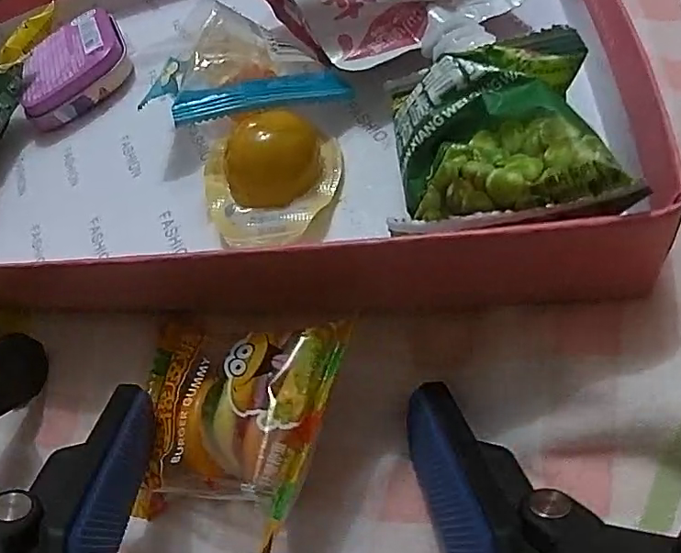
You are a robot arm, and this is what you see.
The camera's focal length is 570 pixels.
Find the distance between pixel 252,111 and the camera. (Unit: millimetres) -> Around 143 mm
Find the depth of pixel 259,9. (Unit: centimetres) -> Around 20.2 cm
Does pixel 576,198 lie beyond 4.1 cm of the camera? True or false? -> True
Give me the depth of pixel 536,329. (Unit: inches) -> Around 4.5 in
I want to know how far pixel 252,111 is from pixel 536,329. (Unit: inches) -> Around 3.5 in
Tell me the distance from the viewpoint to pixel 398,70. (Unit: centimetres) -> Around 15.7 cm
